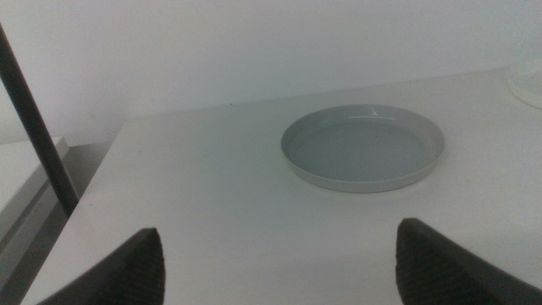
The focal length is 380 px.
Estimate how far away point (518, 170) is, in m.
0.40
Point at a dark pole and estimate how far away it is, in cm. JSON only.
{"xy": [38, 127], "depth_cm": 39.4}
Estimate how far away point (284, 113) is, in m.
0.60
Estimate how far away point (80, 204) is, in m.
0.44
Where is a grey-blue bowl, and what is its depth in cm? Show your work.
Position in the image: (362, 147)
Edges: (281, 148), (443, 148)
Apparent size = 443 - 281 = 162 px
Physical size ~ 18.7 cm
Depth = focal length * physical size / apparent size = 380 * 18.7 / 162 = 43.9 cm
